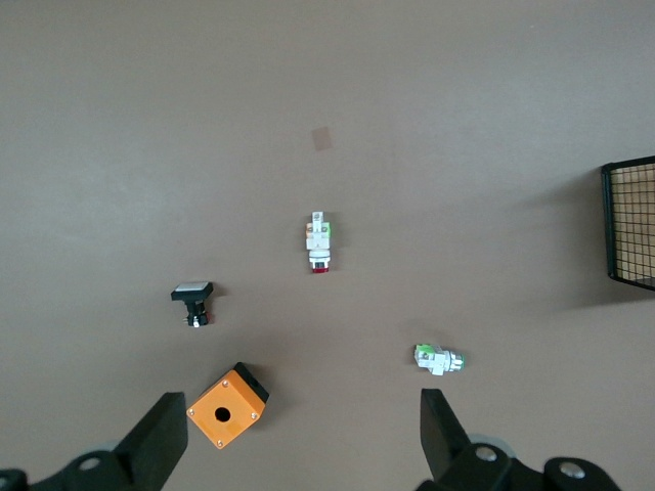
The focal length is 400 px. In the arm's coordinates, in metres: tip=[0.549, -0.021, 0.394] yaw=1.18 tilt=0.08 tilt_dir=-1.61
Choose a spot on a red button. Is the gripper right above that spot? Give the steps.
Red button: at (319, 244)
Going straight down, the gripper lands at: (344, 261)
Gap right in the picture ≈ -0.030 m
Gap up in the picture ≈ 0.026 m
Picture right, in the arm's axes = (cos(yaw), sin(yaw)) = (cos(1.18), sin(1.18)) = (0.381, 0.925)
Picture up, in the arm's axes = (-sin(yaw), cos(yaw)) = (-0.925, 0.381)
Move = gap right × picture right + gap up × picture up = -0.030 × (0.381, 0.925) + 0.026 × (-0.925, 0.381) = (-0.035, -0.018) m
Goal = tip + move = (0.549, -0.021) + (-0.035, -0.018) = (0.514, -0.039) m
Distance to move = √((-0.035)² + (-0.018)²) = 0.039 m
Lined up (within 0.02 m)? 0.039 ≥ 0.02, so no
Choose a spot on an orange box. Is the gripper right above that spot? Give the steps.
Orange box: at (226, 406)
Going straight down, the gripper lands at: (344, 261)
Gap right in the picture ≈ -0.157 m
Gap up in the picture ≈ -0.185 m
Picture right, in the arm's axes = (cos(yaw), sin(yaw)) = (cos(1.18), sin(1.18)) = (0.381, 0.925)
Picture up, in the arm's axes = (-sin(yaw), cos(yaw)) = (-0.925, 0.381)
Move = gap right × picture right + gap up × picture up = -0.157 × (0.381, 0.925) + (-0.185) × (-0.925, 0.381) = (0.111, -0.216) m
Goal = tip + move = (0.549, -0.021) + (0.111, -0.216) = (0.660, -0.237) m
Distance to move = √(0.111² + (-0.216)²) = 0.243 m
Lined up (within 0.02 m)? 0.243 ≥ 0.02, so no
